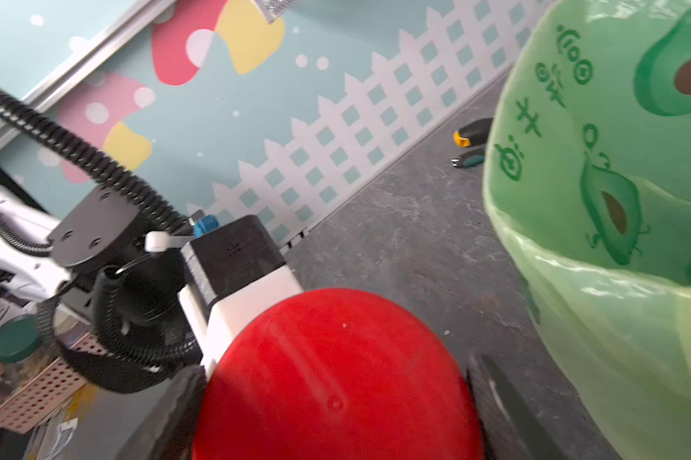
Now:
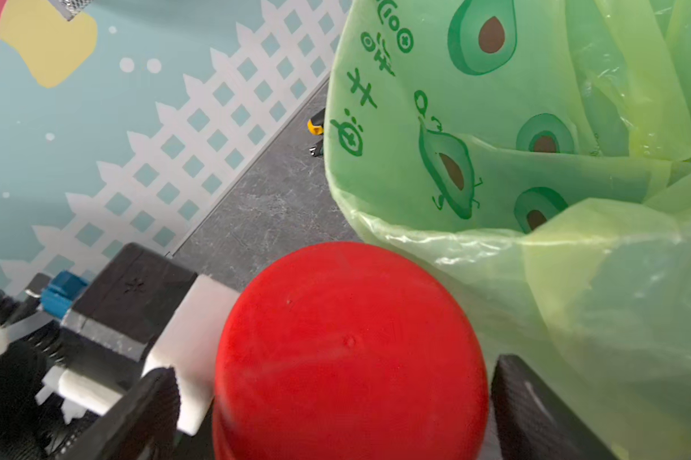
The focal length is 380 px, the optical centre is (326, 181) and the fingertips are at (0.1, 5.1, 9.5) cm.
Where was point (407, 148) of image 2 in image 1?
[567, 180]
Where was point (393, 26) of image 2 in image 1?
[572, 57]
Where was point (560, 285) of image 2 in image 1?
out of view
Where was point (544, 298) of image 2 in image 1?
out of view
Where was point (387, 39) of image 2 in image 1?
[562, 70]
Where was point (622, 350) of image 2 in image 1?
out of view
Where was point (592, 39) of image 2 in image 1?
out of view
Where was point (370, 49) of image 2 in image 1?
[543, 80]
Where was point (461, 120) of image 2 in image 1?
[636, 161]
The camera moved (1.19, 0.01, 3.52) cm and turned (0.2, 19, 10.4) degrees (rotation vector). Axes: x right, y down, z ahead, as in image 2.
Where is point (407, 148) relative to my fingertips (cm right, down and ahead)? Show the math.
Same point in image 1: (567, 180)
Lens distortion: small
With the camera's turn undone = (567, 180) rotated by (-0.2, -19, -10.4) degrees = (414, 154)
Disparity in x = 414 − 407 = 7 px, too small to triangulate
Depth by eye ≈ 20.9 cm
Right of the camera = (x − centre x) × depth ÷ focal length = (407 − 326) × 20.9 ÷ 380 = 4.5 cm
Down from the camera = (y − centre y) × depth ÷ focal length = (148 − 181) × 20.9 ÷ 380 = -1.8 cm
From the fingertips = (right, down, depth) − fingertips = (4.5, -1.8, 20.9) − (0.1, 5.1, 9.5) = (4.4, -6.9, 11.4) cm
If I closed now, would that point be between the fingertips? no
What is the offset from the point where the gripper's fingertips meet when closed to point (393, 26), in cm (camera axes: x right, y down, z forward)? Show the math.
Same point in image 1: (572, 57)
Lens distortion: small, but non-square pixels can throw off triangulation
Depth by eye ≈ 24.1 cm
Right of the camera ≈ 4.3 cm
Down from the camera ≈ -9.2 cm
From the fingertips = (right, down, depth) − fingertips = (4.3, -9.2, 24.1) − (0.1, 5.1, 9.5) = (4.2, -14.3, 14.6) cm
If I closed now, would that point be between the fingertips? no
